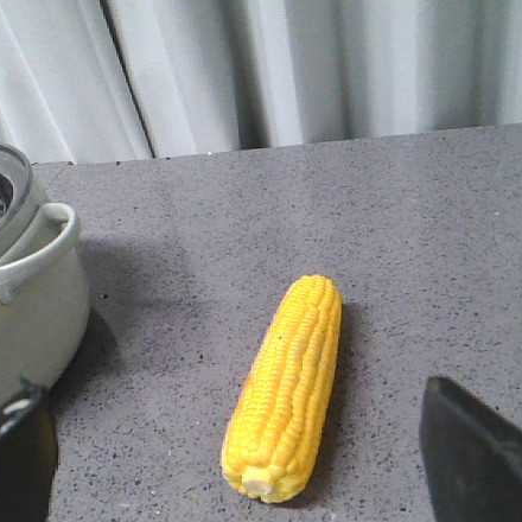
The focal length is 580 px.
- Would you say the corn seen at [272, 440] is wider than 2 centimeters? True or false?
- True.
